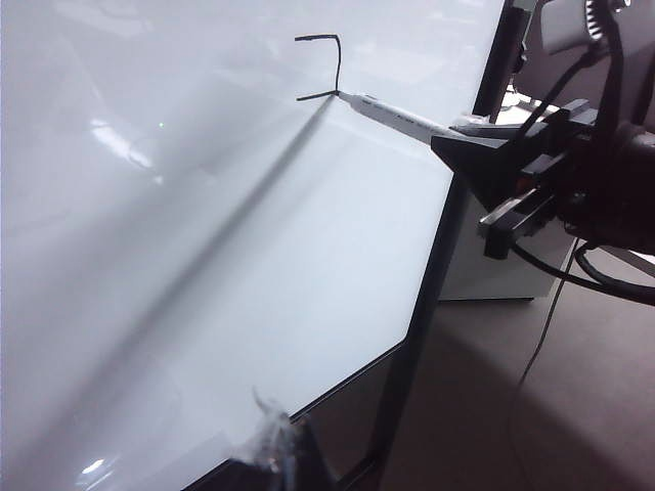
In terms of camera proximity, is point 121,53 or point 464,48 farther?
point 464,48

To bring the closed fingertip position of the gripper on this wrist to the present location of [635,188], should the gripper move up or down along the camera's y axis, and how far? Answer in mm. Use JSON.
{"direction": "up", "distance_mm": 66}

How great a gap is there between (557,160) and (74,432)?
0.386 meters

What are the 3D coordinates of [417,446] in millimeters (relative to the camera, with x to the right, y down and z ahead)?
(243, 602, 1406)

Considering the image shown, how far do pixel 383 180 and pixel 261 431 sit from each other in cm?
33.3

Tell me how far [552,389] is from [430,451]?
560mm

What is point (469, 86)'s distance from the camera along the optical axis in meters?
0.515

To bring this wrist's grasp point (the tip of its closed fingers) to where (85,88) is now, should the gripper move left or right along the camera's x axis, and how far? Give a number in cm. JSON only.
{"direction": "left", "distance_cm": 12.6}

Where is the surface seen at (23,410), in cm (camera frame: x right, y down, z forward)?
(-21.5, 11.3, 32.0)

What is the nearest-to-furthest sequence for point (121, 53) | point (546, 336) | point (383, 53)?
point (121, 53) < point (383, 53) < point (546, 336)

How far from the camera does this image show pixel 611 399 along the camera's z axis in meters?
1.654

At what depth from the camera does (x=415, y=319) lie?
0.739 metres

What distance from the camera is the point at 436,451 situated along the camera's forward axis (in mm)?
1401

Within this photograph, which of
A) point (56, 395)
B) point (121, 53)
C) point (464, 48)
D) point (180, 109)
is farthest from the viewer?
point (464, 48)

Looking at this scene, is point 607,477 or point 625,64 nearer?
point 625,64

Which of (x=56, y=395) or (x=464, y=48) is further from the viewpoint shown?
(x=464, y=48)

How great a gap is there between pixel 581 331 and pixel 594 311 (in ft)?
0.598

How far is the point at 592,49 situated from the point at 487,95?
336 mm

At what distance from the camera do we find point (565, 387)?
1675 millimetres

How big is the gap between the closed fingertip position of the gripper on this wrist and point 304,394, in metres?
0.527

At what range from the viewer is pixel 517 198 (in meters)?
0.238

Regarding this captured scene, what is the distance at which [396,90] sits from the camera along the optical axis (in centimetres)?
43.2

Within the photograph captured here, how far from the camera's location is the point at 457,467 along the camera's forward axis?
1.367 metres

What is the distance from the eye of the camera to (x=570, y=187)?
240mm

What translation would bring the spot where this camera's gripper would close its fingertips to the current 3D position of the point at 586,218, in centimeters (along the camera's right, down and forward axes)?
(13.8, -5.3, 14.5)

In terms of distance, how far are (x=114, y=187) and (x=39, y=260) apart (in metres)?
0.061

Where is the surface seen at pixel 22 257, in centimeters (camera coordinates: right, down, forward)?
(-18.3, 0.6, 27.1)
